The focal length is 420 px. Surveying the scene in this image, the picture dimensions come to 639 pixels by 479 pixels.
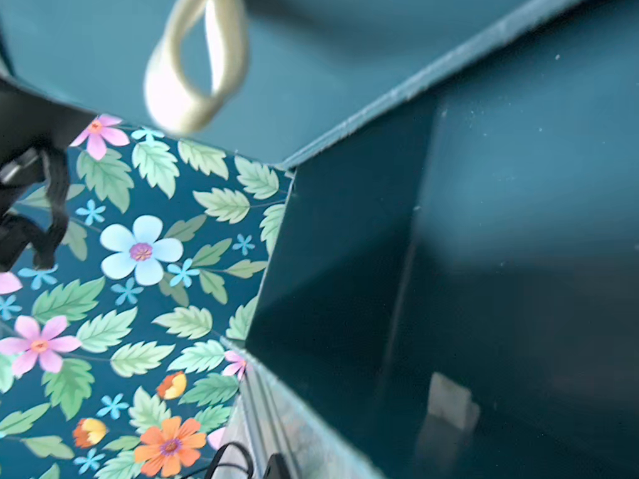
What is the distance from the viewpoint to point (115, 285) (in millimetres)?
679

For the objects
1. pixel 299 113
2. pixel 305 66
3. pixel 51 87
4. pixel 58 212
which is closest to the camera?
pixel 305 66

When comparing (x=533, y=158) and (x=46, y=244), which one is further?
(x=46, y=244)

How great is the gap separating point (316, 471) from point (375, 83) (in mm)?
413

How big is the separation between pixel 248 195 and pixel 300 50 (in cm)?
62.6

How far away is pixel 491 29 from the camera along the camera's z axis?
0.061 metres

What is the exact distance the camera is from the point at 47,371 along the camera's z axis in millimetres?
680

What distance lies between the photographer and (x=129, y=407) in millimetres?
719

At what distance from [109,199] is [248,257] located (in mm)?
195

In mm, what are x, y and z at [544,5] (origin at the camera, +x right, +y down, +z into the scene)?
(32, -31, 53)

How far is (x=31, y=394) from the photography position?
682 mm

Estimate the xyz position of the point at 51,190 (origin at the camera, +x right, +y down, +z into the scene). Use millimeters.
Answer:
(-106, -20, 207)

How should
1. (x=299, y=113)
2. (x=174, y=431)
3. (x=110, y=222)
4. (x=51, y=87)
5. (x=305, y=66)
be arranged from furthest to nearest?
(x=174, y=431) → (x=110, y=222) → (x=51, y=87) → (x=299, y=113) → (x=305, y=66)

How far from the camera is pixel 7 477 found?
2.289 ft

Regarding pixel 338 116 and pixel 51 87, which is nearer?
pixel 338 116

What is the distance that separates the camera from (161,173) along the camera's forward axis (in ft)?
2.172

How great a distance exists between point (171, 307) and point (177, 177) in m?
0.181

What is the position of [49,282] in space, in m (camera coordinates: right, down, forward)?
(-0.337, 0.050, 0.656)

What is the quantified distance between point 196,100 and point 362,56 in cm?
3.3

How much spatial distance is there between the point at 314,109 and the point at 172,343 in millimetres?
670

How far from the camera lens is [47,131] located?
0.595 feet

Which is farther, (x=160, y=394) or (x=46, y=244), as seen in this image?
(x=160, y=394)

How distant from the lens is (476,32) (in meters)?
0.063
